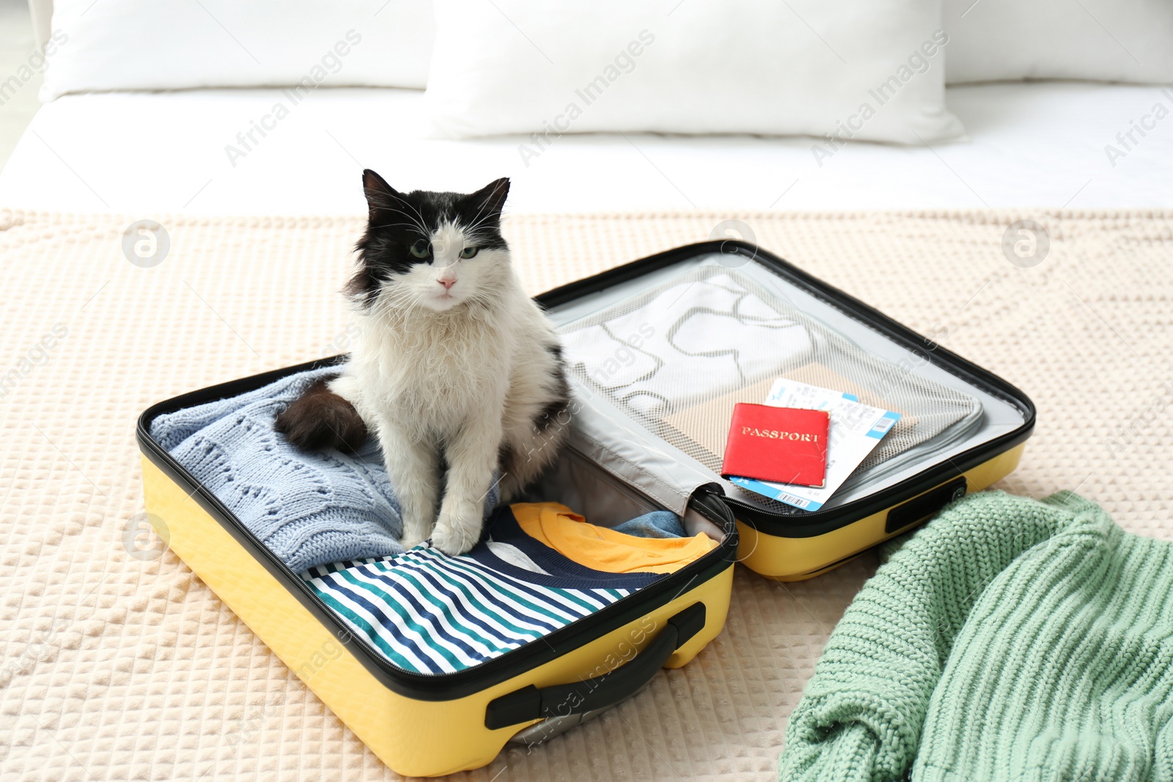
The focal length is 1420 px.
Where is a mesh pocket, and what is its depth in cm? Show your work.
Pixel: (740, 361)
Opposite edges: (561, 330), (979, 407)
Apparent size = sqrt((979 - 561)^2 + (407 - 330)^2) = 425 px
Physical size: about 42.3 cm
Depth = focal length * physical size / apparent size = 1420 * 42.3 / 425 = 141.3 cm
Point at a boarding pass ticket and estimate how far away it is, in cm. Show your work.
Pixel: (840, 440)
Opposite edges: (776, 498), (859, 401)
Apparent size = sqrt((859 - 776)^2 + (498 - 401)^2) = 128 px
Physical size: about 11.7 cm
Depth = focal length * physical size / apparent size = 1420 * 11.7 / 128 = 129.8 cm
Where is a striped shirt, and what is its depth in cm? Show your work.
Pixel: (466, 598)
Opposite edges: (328, 605), (660, 577)
Apparent size = sqrt((660 - 328)^2 + (605 - 577)^2) = 333 px
Physical size: about 26.2 cm
Depth = focal length * physical size / apparent size = 1420 * 26.2 / 333 = 111.7 cm
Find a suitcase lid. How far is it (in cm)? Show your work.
Pixel: (734, 353)
Opposite edges: (537, 300), (1030, 430)
Apparent size = sqrt((1030 - 537)^2 + (430 - 300)^2) = 510 px
Physical size: about 50.2 cm
Depth = focal length * physical size / apparent size = 1420 * 50.2 / 510 = 139.8 cm
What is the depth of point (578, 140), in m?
1.85
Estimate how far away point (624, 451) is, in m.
1.29
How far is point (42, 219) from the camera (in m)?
1.62
